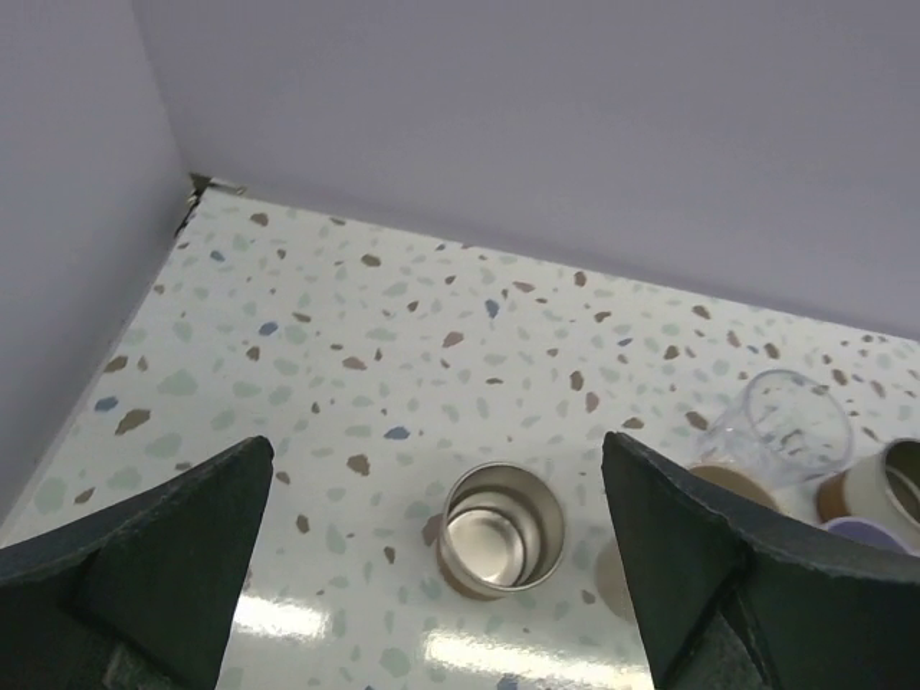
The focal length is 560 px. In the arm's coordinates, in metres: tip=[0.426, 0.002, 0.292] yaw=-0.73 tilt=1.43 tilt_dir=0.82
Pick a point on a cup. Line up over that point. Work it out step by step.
Cup: at (503, 525)
Where the gripper would land: (393, 609)
Offset right in the image ≈ 0.079 m
Offset up in the image ≈ 0.059 m
Image right, in the arm's axes = (cos(yaw), sin(yaw)) = (cos(-0.73), sin(-0.73)) = (0.745, -0.667)
Image up, in the arm's axes = (-sin(yaw), cos(yaw)) = (0.667, 0.745)
Move = offset right * image right + offset up * image up = 0.079 * (0.745, -0.667) + 0.059 * (0.667, 0.745) = (0.098, -0.009) m
New position = tip + move = (0.426, 0.002) + (0.098, -0.009) = (0.524, -0.007) m
Distance to move = sqrt(0.098^2 + (-0.009)^2) = 0.098 m
Lined up before the move (within 0.02 m)? 0.098 >= 0.02, so no
